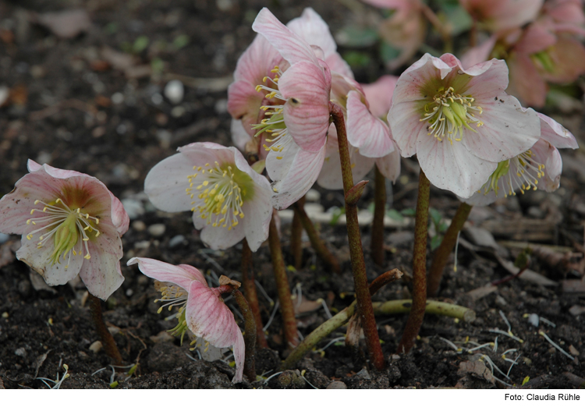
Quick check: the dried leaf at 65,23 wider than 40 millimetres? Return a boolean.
False

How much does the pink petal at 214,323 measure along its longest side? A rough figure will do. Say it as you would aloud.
Thirty-nine millimetres

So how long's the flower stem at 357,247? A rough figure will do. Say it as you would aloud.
One hundred two millimetres

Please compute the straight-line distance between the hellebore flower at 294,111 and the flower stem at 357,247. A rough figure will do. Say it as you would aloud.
Sixty millimetres

